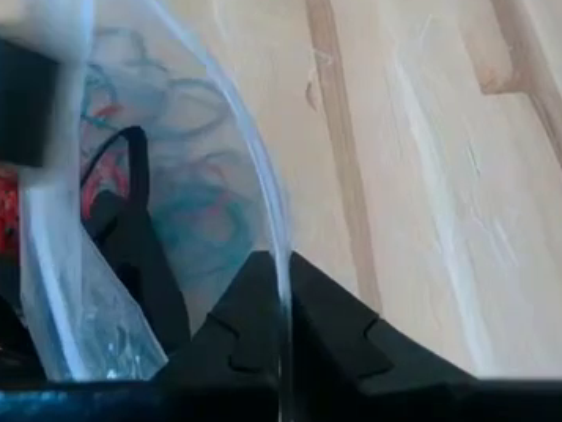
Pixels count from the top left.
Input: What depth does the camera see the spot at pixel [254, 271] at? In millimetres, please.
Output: 93 millimetres
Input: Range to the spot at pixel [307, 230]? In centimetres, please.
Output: 25.0 centimetres
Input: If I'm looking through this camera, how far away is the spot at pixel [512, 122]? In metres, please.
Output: 0.284 metres
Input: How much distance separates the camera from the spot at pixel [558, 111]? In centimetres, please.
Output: 28.9 centimetres
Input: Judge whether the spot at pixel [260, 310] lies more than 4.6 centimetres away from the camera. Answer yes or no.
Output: yes
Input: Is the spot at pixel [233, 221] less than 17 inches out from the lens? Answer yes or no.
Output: yes
